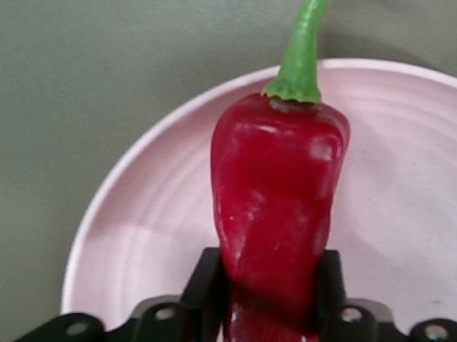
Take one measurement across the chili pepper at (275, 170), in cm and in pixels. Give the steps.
Actual size ≈ 3.6 cm
Edges: (211, 159), (336, 181)
Size in pixels = √((336 − 211)² + (181 − 159)²) = 127 px
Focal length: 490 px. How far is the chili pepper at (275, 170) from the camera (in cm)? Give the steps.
Depth = focal length × actual size / size in pixels = 490 × 3.6 / 127 = 13.9 cm
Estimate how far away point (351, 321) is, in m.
0.116
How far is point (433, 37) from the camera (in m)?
0.176
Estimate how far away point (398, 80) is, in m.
0.156
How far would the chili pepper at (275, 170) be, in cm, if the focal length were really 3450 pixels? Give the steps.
Depth = focal length × actual size / size in pixels = 3450 × 3.6 / 127 = 97.8 cm
